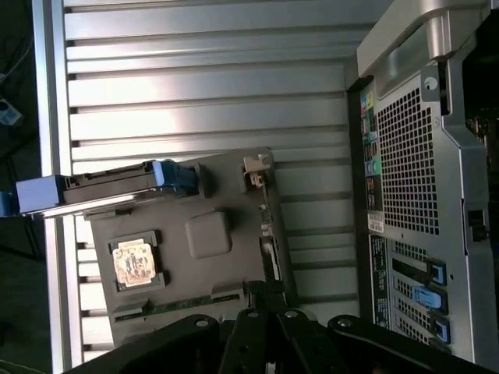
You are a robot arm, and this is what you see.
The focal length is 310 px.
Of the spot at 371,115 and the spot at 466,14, the spot at 371,115 is lower.
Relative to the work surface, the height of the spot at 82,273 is 0.0 cm.
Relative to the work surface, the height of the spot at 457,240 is 16.1 cm.
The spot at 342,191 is 0.0 cm above the work surface.
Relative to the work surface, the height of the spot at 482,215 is 16.7 cm.
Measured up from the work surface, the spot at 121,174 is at 15.5 cm.
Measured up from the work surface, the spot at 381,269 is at 1.9 cm.
